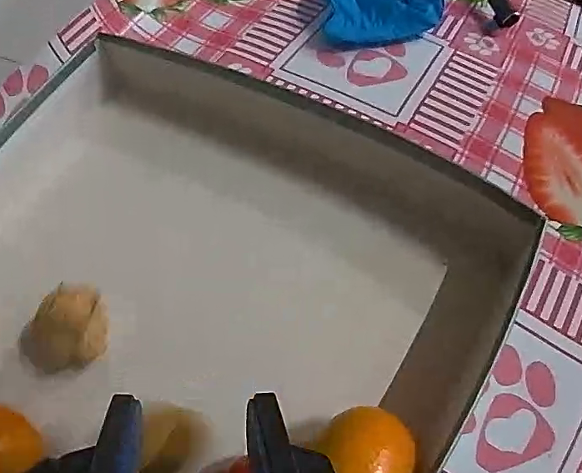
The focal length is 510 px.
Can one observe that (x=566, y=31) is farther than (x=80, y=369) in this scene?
Yes

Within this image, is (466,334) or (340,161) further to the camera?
(340,161)

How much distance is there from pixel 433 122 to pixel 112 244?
0.151 metres

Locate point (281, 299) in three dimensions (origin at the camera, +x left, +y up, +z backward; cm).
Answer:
(0.3, -2.2, -18.5)

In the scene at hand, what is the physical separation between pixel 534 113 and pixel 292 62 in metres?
0.123

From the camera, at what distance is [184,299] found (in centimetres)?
18.6

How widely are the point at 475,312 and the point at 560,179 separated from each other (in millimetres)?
81

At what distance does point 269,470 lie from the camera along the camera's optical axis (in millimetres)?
83

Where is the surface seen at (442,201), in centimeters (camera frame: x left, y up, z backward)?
(-5.5, 1.3, -18.1)

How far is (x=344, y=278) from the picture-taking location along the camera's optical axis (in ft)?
0.614

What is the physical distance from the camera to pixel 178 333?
0.591ft

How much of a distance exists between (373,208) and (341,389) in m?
0.071

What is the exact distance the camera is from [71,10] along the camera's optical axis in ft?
3.910

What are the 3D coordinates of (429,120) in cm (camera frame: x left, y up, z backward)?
(-6.4, 5.3, -22.6)

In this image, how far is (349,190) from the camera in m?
0.202

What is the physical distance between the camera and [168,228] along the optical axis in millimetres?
202

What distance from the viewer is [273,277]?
189 mm

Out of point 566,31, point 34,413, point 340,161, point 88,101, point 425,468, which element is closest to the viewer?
point 425,468

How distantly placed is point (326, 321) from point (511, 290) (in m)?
0.065

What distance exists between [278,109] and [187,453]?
0.131 meters

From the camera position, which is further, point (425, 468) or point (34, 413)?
point (34, 413)

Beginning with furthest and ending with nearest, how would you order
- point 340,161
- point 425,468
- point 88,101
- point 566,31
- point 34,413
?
point 566,31 > point 88,101 > point 340,161 > point 34,413 > point 425,468

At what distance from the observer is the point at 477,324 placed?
0.172 meters
